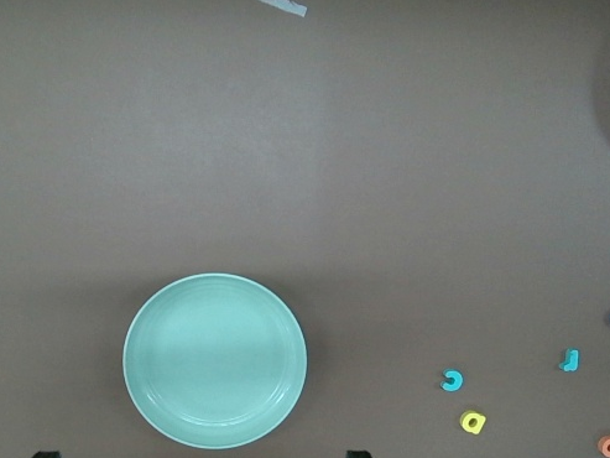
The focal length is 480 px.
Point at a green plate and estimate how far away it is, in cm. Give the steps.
Location: (213, 348)
Opposite edges: (124, 361), (306, 361)
Size in pixels = 306 − 124 = 182 px
Real size ≈ 19.6 cm
Depth = focal length × real size / size in pixels = 480 × 19.6 / 182 = 51.7 cm
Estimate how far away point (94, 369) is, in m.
0.538
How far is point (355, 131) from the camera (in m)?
0.503
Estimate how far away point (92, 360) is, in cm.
53.6
